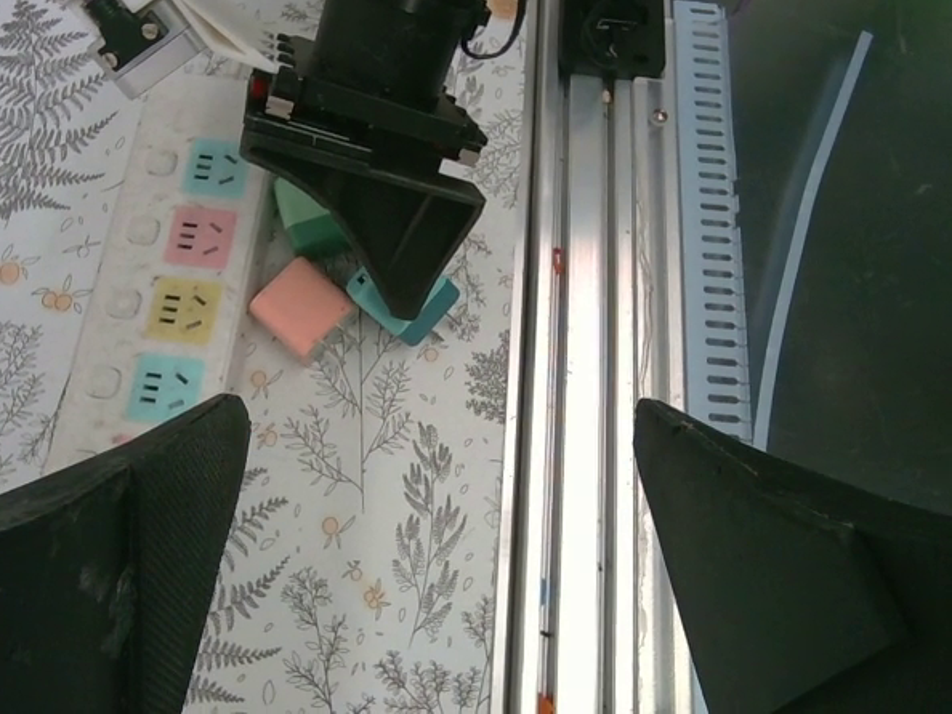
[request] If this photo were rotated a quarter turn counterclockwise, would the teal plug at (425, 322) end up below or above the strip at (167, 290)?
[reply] above
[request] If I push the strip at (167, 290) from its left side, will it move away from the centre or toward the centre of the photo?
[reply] toward the centre
